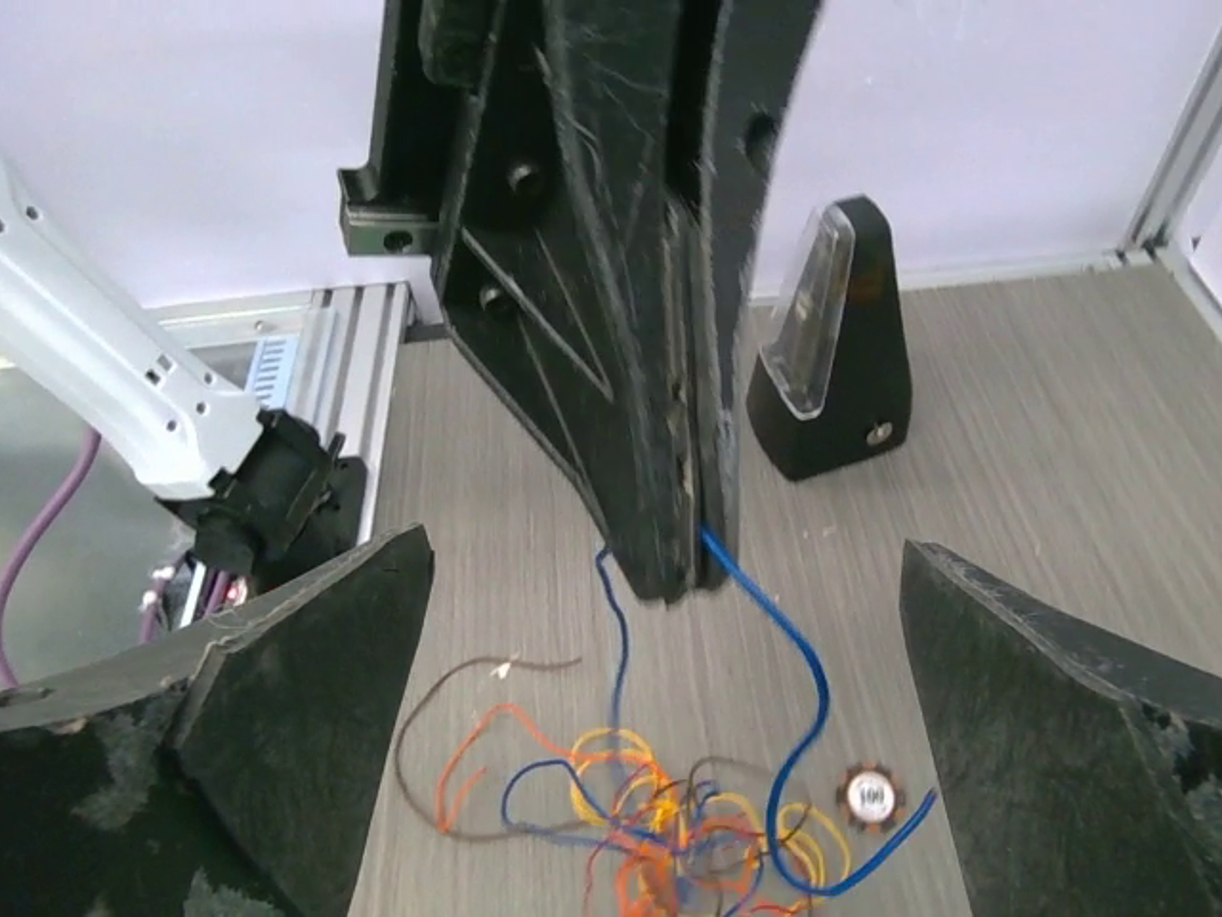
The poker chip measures 1.5 inches across.
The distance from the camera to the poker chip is 18.9 inches.
